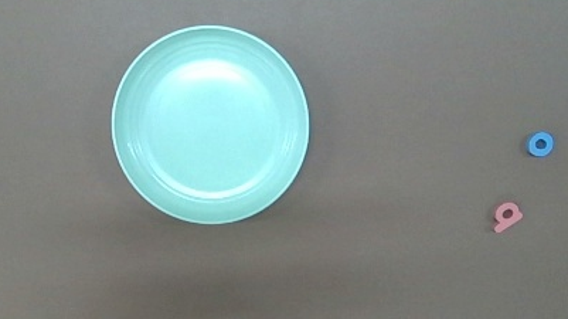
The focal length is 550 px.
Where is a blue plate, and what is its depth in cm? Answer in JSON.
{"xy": [210, 115], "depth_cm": 56.3}
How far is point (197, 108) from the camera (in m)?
0.562
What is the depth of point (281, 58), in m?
0.529
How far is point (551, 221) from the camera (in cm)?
58.0
